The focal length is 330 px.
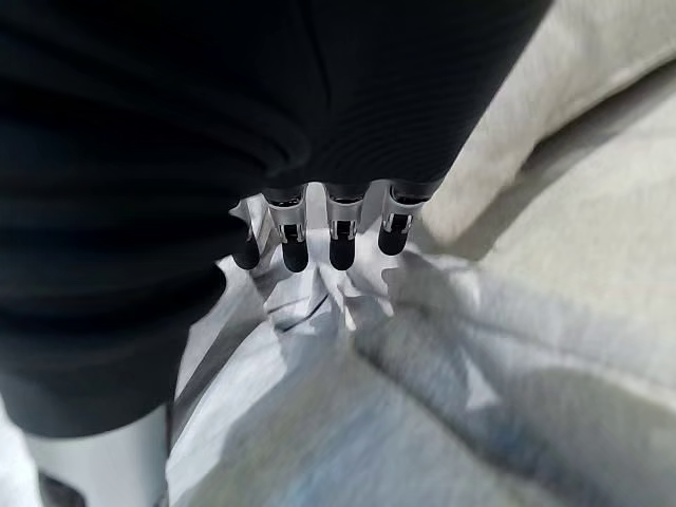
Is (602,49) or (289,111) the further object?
(602,49)

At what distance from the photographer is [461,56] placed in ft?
0.191

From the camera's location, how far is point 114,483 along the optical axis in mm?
72

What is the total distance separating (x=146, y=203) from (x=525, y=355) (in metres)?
0.135

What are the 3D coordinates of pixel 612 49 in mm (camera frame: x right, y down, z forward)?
(170, -129, 193)

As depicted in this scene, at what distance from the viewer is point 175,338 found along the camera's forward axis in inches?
2.67

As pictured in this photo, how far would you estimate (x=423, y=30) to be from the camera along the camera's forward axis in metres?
0.053

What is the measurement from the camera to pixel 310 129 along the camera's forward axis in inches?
2.76

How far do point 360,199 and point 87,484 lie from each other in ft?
0.347

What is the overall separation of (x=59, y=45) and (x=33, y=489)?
20.3 cm

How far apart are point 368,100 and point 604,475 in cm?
12.4

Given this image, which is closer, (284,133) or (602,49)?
(284,133)

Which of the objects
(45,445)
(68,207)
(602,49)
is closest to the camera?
(68,207)

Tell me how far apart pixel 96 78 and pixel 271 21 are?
25mm

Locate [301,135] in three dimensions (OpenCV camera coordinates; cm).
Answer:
(-0.4, -2.8, 7.0)

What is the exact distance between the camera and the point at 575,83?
20.3cm

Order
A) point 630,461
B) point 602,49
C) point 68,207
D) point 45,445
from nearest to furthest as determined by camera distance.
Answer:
point 68,207 → point 45,445 → point 630,461 → point 602,49

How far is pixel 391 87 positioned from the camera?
0.064 m

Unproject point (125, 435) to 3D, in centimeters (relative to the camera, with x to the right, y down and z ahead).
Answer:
(-4.2, 3.5, 7.1)

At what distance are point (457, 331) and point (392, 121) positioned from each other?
104 millimetres

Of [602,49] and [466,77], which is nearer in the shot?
[466,77]

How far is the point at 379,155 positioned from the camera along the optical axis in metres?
0.083

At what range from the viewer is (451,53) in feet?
0.189
